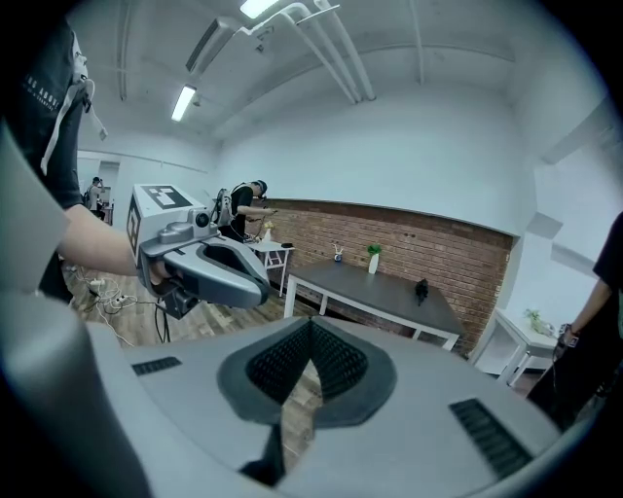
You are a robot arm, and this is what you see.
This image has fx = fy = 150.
What's the extra depth of the surface at (261, 154) beyond the surface at (238, 291) in feet? Leave out the unit.
7.3
What's the distance from my viewpoint to the surface at (245, 241) in feet? Leave out the unit.
6.2
What's the 3D distance the surface at (245, 241) to the surface at (261, 154) in feet? Leave out the unit.
5.5
